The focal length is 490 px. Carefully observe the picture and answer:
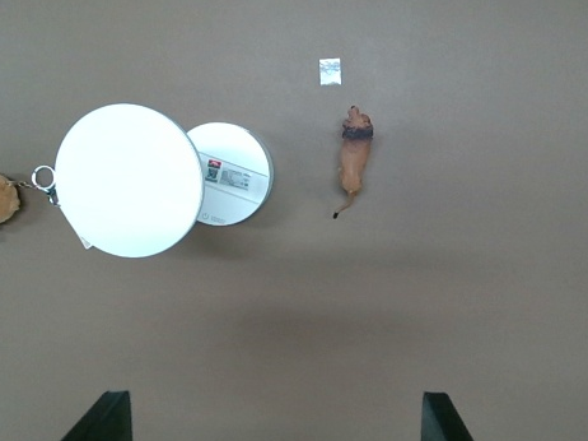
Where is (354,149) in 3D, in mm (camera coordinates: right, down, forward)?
(65, -76, 528)

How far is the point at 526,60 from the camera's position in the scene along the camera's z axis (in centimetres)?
54.9

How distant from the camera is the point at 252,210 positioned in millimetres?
569

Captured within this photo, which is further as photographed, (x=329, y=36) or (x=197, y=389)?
(x=197, y=389)

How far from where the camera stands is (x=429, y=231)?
58.7cm

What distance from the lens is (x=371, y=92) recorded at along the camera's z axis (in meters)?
0.568

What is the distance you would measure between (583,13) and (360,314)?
42.9 centimetres

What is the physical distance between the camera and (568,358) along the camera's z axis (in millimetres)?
597

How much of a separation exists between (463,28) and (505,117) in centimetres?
11.2

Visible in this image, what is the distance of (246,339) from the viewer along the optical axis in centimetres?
62.6

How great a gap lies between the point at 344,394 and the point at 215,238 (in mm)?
255

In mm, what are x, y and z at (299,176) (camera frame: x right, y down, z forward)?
(7, -52, 590)

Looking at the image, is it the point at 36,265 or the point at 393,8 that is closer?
the point at 393,8

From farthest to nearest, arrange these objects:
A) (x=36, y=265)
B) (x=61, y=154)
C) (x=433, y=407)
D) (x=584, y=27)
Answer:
(x=36, y=265)
(x=584, y=27)
(x=61, y=154)
(x=433, y=407)

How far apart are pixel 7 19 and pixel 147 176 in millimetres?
375

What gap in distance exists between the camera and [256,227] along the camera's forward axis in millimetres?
604

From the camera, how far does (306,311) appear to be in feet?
2.014

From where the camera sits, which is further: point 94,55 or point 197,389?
point 197,389

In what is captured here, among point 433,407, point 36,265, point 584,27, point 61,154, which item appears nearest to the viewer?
point 433,407

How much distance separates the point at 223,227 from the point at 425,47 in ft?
1.041

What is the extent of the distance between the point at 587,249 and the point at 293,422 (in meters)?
0.422

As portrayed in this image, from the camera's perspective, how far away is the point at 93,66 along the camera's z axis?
0.588 metres

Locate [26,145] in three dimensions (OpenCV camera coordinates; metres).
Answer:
(-0.328, -0.091, 0.610)
